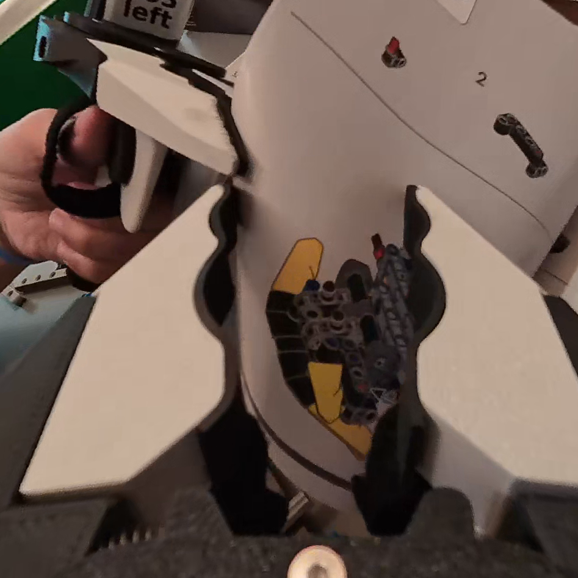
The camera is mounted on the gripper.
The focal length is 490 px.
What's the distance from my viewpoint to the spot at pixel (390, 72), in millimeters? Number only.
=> 124
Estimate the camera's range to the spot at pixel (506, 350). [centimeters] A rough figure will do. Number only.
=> 8
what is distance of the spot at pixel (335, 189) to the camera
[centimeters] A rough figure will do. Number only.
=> 13
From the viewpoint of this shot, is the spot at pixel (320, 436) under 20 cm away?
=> yep
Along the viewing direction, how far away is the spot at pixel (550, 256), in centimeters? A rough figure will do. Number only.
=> 21
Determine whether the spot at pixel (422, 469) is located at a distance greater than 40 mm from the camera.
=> yep
